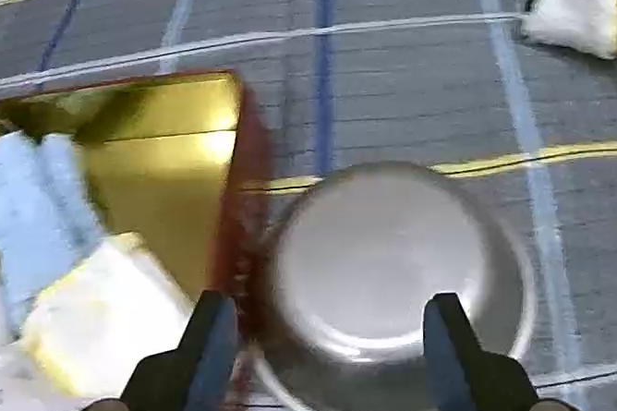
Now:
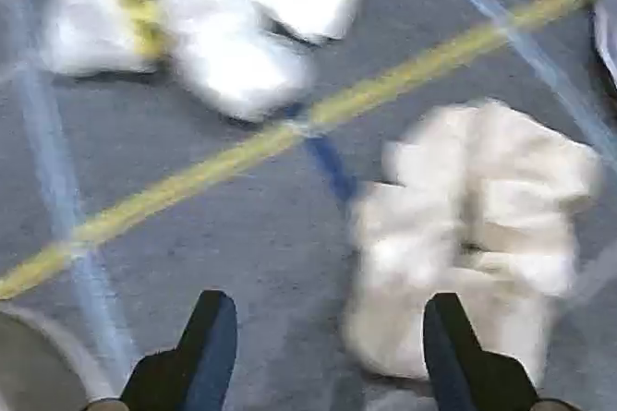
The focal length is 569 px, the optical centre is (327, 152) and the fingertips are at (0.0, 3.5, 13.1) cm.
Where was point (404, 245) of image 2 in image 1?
out of view
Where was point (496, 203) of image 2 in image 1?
out of view
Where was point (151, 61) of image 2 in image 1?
[613, 53]
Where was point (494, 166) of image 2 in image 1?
out of view
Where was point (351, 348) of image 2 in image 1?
out of view
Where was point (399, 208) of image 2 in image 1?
out of view
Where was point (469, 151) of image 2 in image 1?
out of view
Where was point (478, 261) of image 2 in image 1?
out of view
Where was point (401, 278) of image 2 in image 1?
out of view
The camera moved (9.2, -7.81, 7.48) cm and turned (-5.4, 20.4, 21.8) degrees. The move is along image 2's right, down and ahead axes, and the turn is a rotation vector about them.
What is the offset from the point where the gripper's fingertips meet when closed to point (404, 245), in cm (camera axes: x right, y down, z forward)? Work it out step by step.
Match in image 1: out of view, so can't triangulate
Estimated depth ≈ 17.7 cm
Right of the camera = (x − centre x) × depth / focal length = (404 − 327) × 17.7 / 569 = 2.4 cm
Down from the camera = (y − centre y) × depth / focal length = (245 − 152) × 17.7 / 569 = 2.9 cm
Offset = (right, down, depth) − fingertips = (2.4, 2.9, 17.7) − (0.0, 3.5, 13.1) = (2.4, -0.6, 4.6) cm
Between the fingers? no
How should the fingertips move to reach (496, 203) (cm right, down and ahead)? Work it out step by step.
Match in image 1: out of view, so can't triangulate
Estimated depth ≈ 17.5 cm
Right of the camera ≈ 5.4 cm
Down from the camera ≈ 1.6 cm
Offset = (right, down, depth) − fingertips = (5.4, 1.6, 17.5) − (0.0, 3.5, 13.1) = (5.4, -1.9, 4.4) cm
Between the fingers? no
